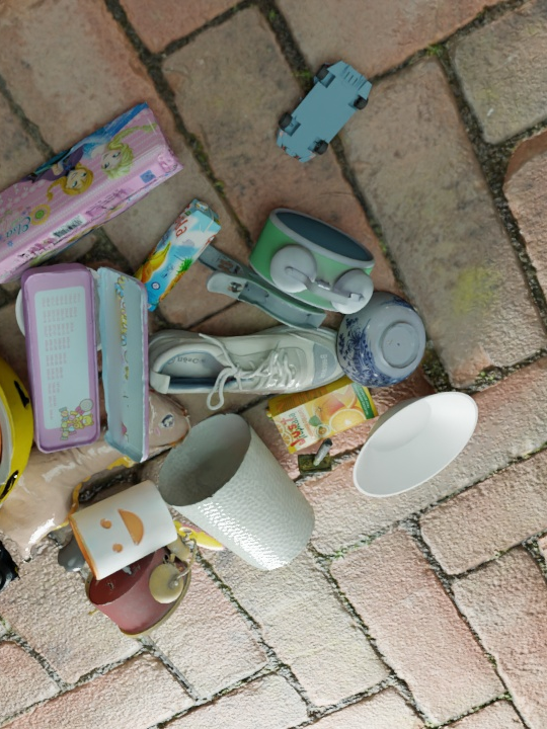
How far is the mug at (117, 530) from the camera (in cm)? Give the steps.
Edges: (80, 548), (168, 508)
Physical span ≈ 11.4 cm
Span in pixels = √((168 − 80)² + (548 − 508)²) = 97 px
Focal length ≈ 930 px
Distance from the camera = focal length × physical span / span in pixels = 930 × 11.4 / 97 = 109.3 cm
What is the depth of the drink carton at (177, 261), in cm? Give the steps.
Edges: (217, 214), (147, 301)
Physical span ≈ 11.9 cm
Span in pixels = √((217 − 147)² + (301 − 214)²) = 112 px
Distance from the camera = focal length × physical span / span in pixels = 930 × 11.9 / 112 = 98.8 cm
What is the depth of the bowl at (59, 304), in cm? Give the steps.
Edges: (41, 266), (40, 361)
Physical span ≈ 10.2 cm
Span in pixels = √((41 − 40)² + (361 − 266)²) = 95 px
Distance from the camera = focal length × physical span / span in pixels = 930 × 10.2 / 95 = 99.9 cm
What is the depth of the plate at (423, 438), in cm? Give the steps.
Edges: (356, 488), (471, 397)
Physical span ≈ 17.8 cm
Span in pixels = √((471 − 356)² + (488 − 397)²) = 147 px
Distance from the camera = focal length × physical span / span in pixels = 930 × 17.8 / 147 = 112.6 cm
